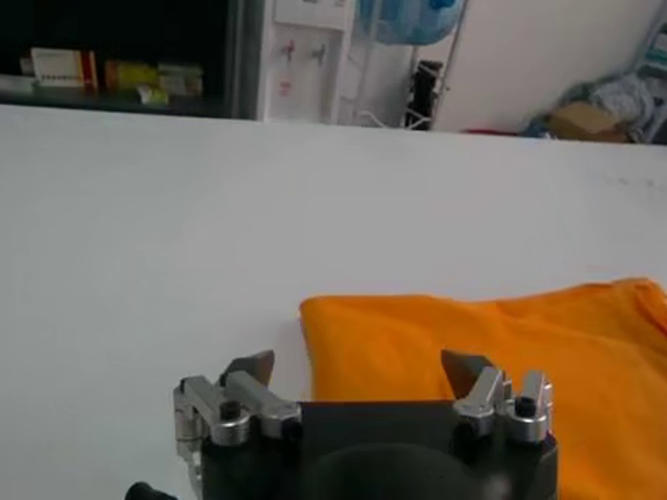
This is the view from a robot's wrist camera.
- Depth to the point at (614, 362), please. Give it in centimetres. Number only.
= 29.4
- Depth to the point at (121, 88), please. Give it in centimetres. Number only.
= 156.3
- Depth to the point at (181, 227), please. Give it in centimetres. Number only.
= 36.0
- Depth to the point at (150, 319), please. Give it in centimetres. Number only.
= 27.5
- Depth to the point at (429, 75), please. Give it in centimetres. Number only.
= 187.5
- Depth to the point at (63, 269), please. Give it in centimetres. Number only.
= 29.9
